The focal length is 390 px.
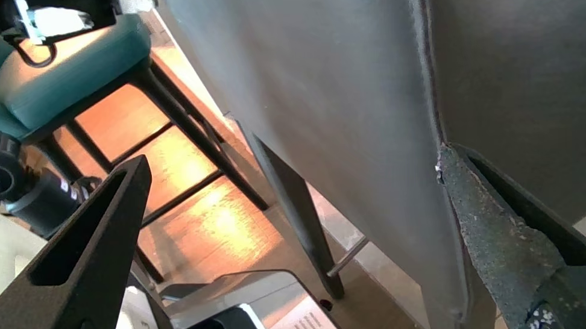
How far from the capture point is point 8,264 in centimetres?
29.1

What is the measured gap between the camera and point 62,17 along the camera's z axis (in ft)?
1.349

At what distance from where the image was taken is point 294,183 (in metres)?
0.601

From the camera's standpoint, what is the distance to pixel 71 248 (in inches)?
3.22

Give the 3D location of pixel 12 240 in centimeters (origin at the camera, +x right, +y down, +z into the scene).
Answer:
(-24.0, 6.5, 31.1)

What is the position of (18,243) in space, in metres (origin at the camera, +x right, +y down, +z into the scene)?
(-0.239, 0.068, 0.316)

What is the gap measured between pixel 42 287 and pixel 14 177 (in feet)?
1.897

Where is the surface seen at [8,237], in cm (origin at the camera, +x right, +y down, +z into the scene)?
(-24.2, 6.2, 30.8)

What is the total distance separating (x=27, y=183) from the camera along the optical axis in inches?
21.33

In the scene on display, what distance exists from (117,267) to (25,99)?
756mm

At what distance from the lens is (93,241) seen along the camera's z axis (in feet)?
0.268

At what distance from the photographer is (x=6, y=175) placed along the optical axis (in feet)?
1.715

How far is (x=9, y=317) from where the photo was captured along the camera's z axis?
0.063m

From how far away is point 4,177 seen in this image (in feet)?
1.709
